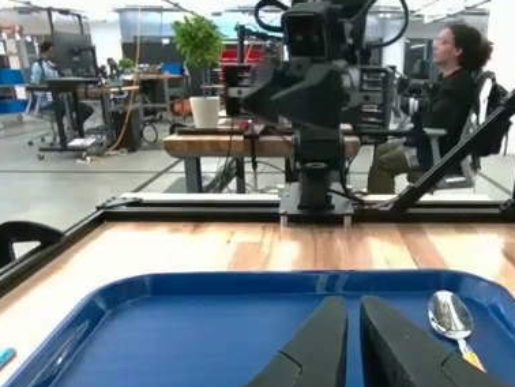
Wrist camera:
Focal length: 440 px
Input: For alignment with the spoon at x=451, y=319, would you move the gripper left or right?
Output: right
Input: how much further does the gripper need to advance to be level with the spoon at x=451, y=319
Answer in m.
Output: 0.287 meters
